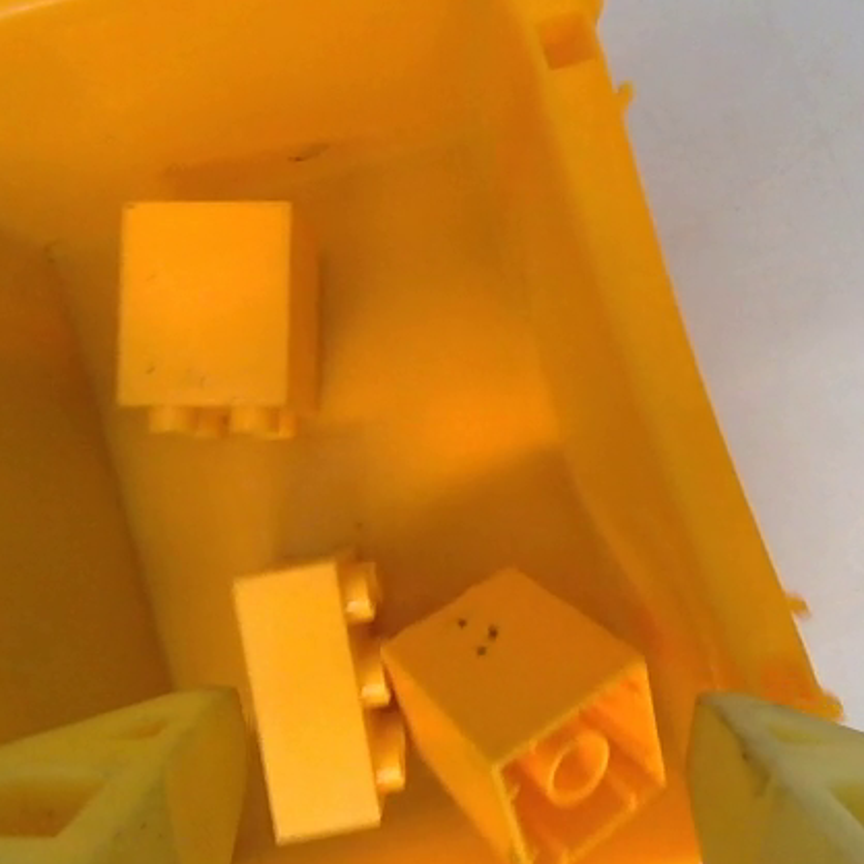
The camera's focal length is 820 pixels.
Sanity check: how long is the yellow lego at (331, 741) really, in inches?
2
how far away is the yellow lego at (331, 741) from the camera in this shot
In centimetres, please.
15
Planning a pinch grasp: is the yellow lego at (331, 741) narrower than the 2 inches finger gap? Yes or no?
Yes.
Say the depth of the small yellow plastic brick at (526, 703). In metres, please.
0.13
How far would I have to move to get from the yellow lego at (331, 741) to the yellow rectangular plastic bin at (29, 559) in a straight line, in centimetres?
6
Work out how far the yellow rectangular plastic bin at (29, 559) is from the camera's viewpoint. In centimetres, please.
14
